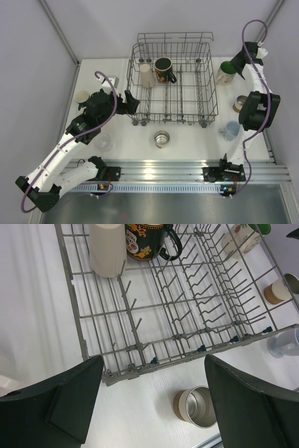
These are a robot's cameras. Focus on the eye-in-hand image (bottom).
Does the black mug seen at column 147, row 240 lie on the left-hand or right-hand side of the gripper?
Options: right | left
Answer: left
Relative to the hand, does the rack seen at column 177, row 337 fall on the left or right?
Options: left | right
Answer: right
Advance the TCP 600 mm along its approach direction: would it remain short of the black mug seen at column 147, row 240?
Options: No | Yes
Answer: No
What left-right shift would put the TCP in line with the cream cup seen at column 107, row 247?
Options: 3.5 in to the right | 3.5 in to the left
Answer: 3.5 in to the left
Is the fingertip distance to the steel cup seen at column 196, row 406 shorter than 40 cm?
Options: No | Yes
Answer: Yes
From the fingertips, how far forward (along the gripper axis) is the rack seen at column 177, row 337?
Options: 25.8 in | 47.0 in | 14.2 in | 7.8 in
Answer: 7.8 in
